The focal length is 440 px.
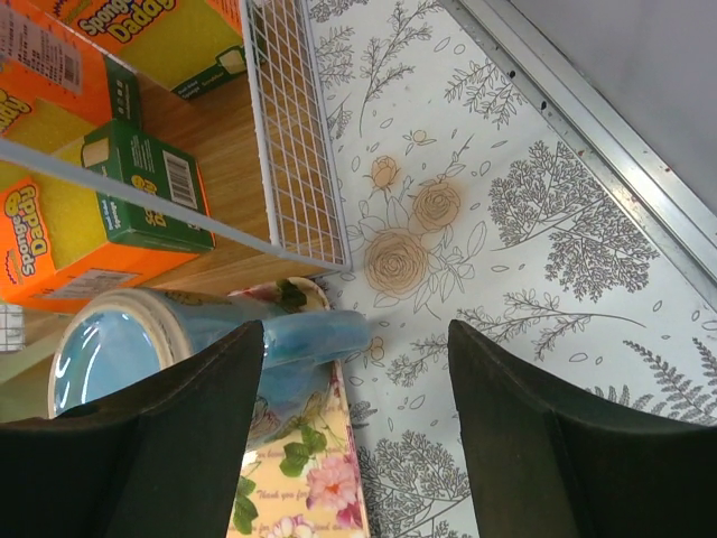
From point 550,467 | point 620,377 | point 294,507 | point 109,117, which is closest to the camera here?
point 550,467

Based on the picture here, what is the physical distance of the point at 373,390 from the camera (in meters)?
0.26

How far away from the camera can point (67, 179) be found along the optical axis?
10.5 cm

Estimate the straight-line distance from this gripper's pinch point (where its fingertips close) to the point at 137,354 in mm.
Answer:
87

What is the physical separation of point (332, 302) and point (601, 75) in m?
0.19

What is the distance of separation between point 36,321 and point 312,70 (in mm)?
297

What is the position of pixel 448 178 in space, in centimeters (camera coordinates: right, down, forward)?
(5.1, -5.4, 25.2)

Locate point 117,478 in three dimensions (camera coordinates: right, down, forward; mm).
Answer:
(-33, 28, 60)

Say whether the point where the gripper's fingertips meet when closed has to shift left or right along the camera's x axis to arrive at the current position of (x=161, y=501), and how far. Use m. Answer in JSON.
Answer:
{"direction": "left", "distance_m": 0.032}

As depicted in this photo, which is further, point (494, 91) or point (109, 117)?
point (109, 117)

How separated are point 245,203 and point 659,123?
0.769 ft

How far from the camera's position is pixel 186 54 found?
268mm

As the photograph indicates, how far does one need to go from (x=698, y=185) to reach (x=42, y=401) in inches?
15.69

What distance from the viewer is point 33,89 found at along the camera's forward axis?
25.5cm

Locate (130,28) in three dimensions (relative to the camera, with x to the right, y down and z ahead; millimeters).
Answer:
(-127, -136, 241)

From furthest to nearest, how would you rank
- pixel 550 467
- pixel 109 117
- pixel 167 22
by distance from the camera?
pixel 109 117, pixel 167 22, pixel 550 467

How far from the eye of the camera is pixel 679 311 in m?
0.20

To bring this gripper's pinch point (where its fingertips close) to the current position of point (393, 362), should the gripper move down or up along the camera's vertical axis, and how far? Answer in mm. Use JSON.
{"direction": "down", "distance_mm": 32}

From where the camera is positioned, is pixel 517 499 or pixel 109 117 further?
pixel 109 117

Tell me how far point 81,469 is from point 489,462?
83 millimetres

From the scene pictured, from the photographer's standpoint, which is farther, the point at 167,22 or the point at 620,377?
the point at 167,22

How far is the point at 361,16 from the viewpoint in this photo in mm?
283

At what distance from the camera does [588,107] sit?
9.26 inches

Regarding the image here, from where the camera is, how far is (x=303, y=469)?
0.27m

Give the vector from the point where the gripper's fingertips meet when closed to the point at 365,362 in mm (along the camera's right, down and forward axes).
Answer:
(5, 33, 111)

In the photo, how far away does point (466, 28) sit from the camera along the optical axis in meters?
0.26

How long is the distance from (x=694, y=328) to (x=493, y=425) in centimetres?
16.3
